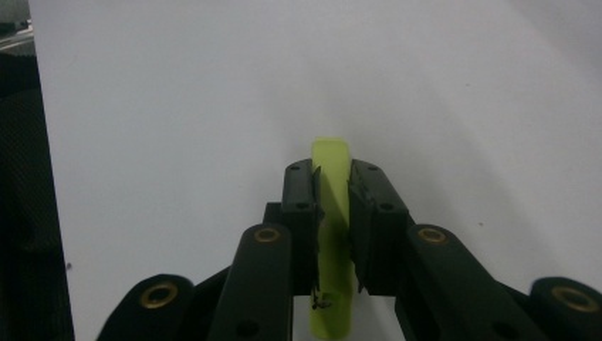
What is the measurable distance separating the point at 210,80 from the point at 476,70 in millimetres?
126

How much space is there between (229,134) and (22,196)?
0.15 m

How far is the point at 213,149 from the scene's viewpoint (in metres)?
0.13

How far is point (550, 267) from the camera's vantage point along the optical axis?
11.1 cm

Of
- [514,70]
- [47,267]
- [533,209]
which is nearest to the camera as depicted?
[533,209]

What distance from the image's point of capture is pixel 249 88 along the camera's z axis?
0.472 ft

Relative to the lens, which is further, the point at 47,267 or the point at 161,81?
the point at 47,267

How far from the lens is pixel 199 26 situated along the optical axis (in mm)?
159

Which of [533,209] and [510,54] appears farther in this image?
[510,54]

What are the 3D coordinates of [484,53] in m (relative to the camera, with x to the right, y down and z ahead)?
(0.089, -0.057, 0.148)

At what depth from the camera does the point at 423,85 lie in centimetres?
14.2

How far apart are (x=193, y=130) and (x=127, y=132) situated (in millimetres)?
30

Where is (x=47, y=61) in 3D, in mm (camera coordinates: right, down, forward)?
(-127, -54, 154)

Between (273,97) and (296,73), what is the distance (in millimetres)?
17

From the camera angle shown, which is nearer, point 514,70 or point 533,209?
point 533,209

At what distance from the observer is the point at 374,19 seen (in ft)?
0.52

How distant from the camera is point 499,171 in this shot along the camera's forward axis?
12.5 centimetres

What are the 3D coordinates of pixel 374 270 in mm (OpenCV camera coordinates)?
(18, 24, 74)

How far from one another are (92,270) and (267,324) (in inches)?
3.99

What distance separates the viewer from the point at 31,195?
0.18 m

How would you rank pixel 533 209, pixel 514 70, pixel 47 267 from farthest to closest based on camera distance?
pixel 47 267, pixel 514 70, pixel 533 209

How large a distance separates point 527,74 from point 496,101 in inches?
0.92

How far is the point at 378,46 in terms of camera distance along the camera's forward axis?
0.15 m
